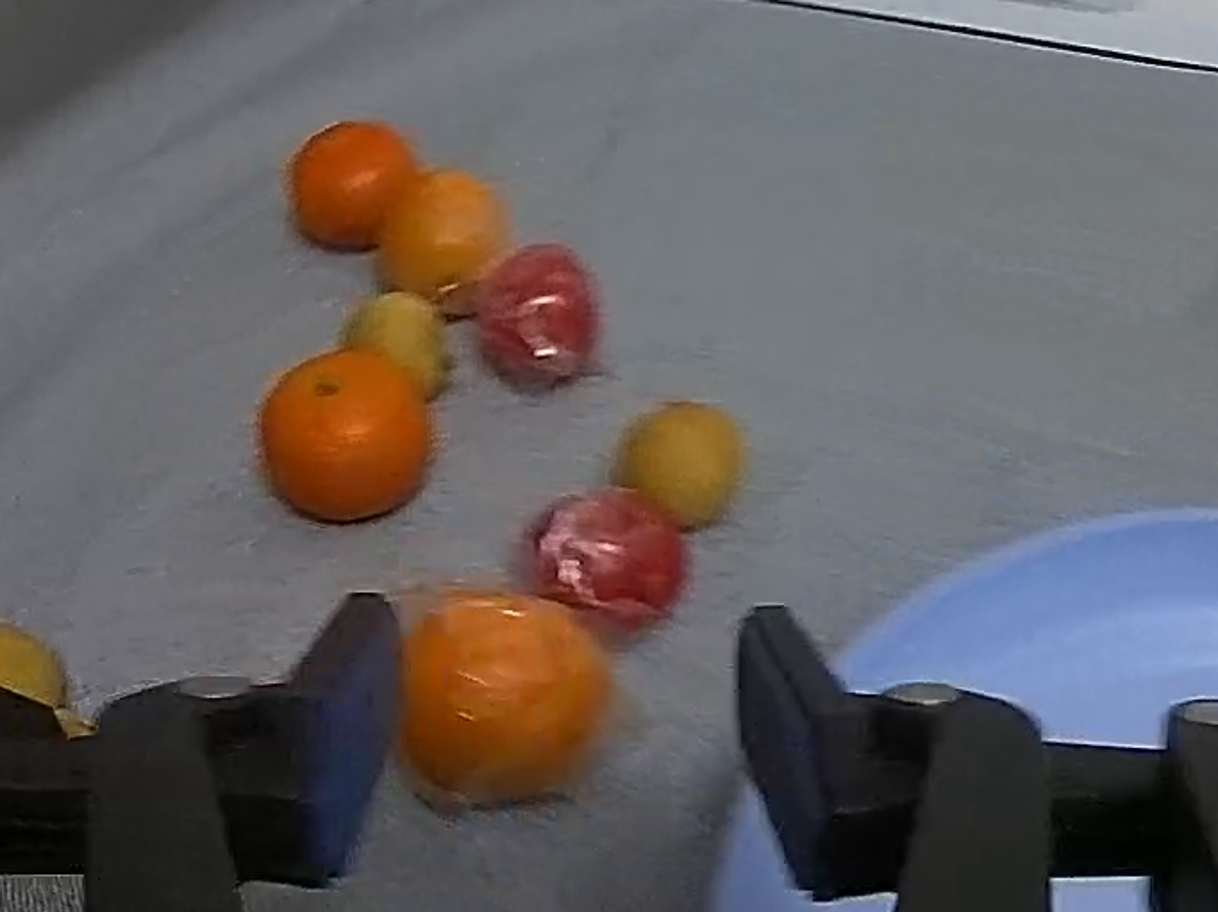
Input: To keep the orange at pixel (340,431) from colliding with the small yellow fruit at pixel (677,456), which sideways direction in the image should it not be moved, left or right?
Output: right
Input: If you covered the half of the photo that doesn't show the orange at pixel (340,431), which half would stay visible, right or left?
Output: left
